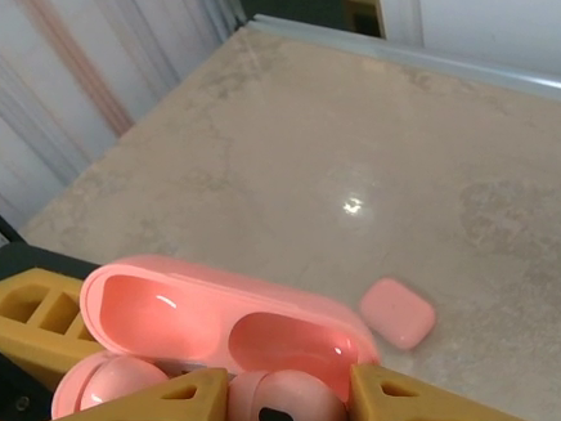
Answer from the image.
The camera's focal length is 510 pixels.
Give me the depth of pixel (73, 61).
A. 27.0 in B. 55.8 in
A.

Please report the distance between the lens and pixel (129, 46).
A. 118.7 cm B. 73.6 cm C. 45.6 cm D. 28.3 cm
B.

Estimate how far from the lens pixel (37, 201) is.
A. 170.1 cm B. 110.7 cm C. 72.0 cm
C.

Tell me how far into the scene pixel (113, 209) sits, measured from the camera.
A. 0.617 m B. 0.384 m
A.

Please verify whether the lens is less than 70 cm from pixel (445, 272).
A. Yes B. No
A.

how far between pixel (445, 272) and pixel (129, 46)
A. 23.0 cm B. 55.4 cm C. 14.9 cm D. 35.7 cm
B.

